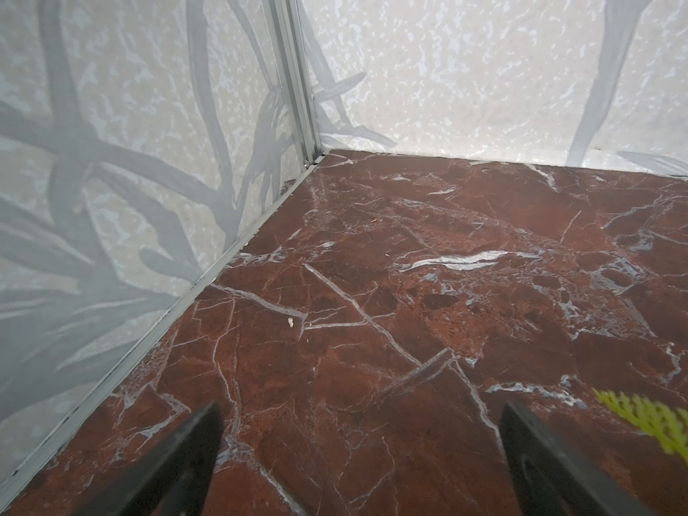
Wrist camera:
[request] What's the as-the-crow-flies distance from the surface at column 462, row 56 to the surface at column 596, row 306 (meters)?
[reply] 0.305 m
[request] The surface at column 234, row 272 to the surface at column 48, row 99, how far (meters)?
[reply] 0.174 m
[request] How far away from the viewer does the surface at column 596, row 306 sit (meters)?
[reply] 0.205 m
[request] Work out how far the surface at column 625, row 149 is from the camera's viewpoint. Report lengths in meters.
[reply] 0.333 m
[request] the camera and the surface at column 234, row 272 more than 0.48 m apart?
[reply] Nope
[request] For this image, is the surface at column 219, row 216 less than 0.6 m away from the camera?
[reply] Yep
